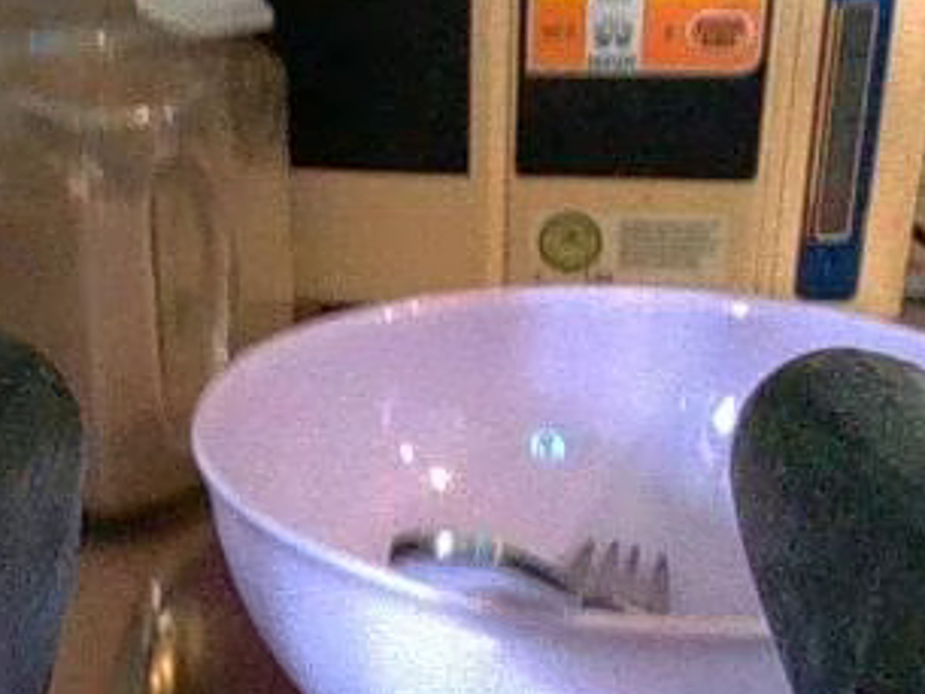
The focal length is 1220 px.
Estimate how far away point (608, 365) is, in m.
0.27
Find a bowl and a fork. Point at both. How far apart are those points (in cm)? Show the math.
Bowl: at (535, 416), depth ≈ 26.4 cm
Fork: at (608, 571), depth ≈ 24.8 cm
Gap in the image plane ≈ 3.3 cm
Depth gap = 26.4 - 24.8 = 1.6 cm
Distance = √(gap in the image plane² + depth gap²) = √(3.3² + 1.6²) = 3.7 cm
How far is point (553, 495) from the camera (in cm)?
25.7
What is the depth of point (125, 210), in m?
0.27
